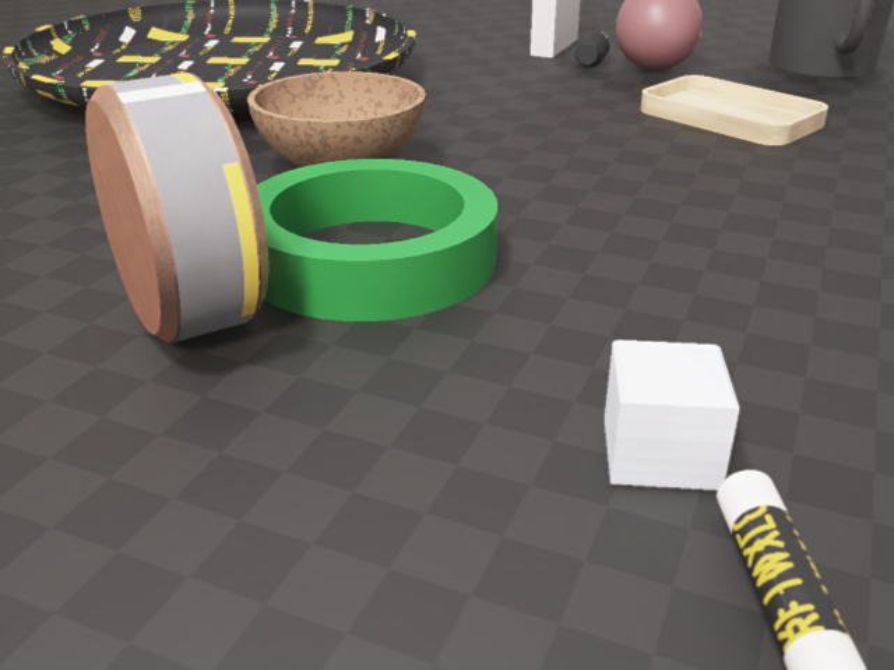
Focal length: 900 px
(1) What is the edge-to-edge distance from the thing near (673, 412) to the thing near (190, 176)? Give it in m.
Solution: 0.110 metres
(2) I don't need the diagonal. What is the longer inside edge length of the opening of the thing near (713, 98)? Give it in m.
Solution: 0.089 metres
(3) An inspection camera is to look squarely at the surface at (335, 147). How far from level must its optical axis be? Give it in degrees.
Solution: 23°
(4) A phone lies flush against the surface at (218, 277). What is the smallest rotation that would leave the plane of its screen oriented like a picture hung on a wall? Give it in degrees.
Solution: 10°
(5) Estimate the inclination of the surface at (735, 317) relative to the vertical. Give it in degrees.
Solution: 90°
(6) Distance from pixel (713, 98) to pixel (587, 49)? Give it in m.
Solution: 0.103 metres
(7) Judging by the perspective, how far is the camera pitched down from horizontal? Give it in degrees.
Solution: 31°
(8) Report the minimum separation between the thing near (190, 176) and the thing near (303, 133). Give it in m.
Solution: 0.076 metres
